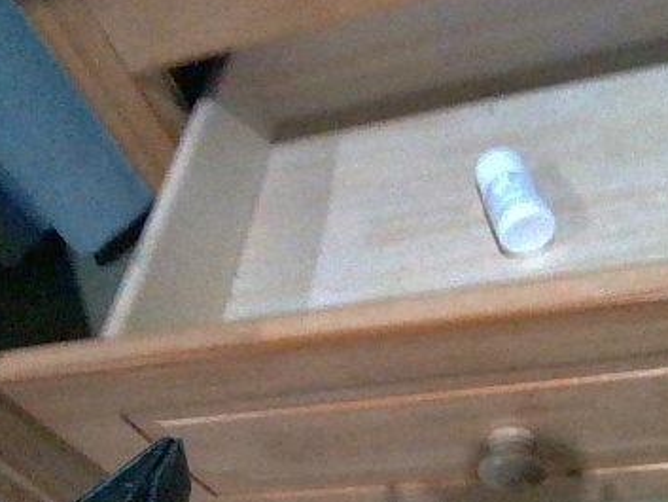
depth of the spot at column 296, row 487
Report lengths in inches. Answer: about 13.4 inches
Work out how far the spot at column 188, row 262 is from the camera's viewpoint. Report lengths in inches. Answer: about 15.9 inches
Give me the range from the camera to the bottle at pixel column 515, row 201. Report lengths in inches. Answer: about 14.8 inches
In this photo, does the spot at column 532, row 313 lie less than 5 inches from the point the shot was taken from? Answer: no
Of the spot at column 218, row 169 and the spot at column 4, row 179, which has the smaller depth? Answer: the spot at column 218, row 169
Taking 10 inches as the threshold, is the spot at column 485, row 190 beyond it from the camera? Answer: yes
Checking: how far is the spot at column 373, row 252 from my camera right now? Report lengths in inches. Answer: about 16.9 inches
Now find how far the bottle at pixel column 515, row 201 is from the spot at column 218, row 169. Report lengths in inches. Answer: about 7.0 inches
